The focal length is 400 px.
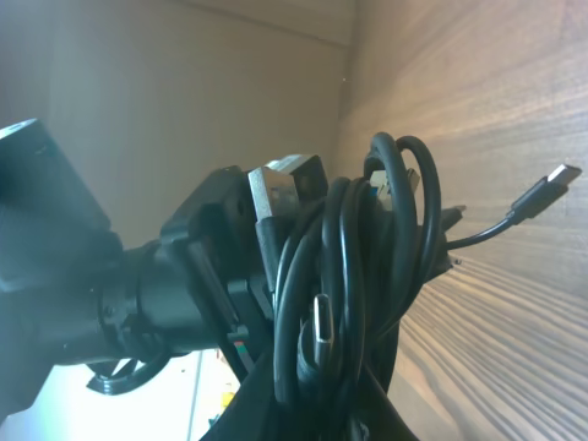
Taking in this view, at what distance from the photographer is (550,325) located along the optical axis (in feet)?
0.841

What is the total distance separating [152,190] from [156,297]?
2.413 feet

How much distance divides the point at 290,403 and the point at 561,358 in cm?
24.7

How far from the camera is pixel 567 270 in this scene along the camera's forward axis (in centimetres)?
25.0

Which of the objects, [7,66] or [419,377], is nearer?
[419,377]

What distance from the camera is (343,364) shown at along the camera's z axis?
78 millimetres

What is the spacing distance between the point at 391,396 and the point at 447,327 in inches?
5.56

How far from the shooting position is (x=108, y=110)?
2.780 feet

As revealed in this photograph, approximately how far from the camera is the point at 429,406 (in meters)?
0.381

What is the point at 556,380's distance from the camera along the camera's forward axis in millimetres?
245

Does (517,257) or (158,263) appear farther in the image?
(517,257)

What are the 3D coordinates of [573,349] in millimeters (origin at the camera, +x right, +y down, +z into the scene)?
(174, 81, 236)

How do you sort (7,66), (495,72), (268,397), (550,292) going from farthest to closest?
(7,66), (495,72), (550,292), (268,397)

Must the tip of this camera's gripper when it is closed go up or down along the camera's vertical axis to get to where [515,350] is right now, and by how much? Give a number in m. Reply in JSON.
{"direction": "down", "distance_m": 0.062}

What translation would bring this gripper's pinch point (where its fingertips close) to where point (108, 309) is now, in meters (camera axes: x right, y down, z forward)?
(-0.090, 0.006, 0.091)

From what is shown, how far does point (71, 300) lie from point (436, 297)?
32.5 cm

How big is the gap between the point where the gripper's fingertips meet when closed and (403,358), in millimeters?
391

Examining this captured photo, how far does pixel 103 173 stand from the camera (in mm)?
858

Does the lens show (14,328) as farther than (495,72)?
No

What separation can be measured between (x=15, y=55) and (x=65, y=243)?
0.868 meters

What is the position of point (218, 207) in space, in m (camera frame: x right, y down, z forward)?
(-0.030, -0.005, 0.162)

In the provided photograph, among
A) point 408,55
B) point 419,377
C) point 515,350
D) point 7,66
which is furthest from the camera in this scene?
point 7,66

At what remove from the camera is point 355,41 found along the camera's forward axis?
83.4 centimetres

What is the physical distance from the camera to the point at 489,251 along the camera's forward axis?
32.8 centimetres

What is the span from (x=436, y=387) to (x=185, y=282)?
31.4cm

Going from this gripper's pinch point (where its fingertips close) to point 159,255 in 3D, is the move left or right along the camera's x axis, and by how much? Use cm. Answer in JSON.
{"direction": "left", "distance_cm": 6.5}

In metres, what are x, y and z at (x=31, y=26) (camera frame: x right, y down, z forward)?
(-0.532, -0.395, 0.827)
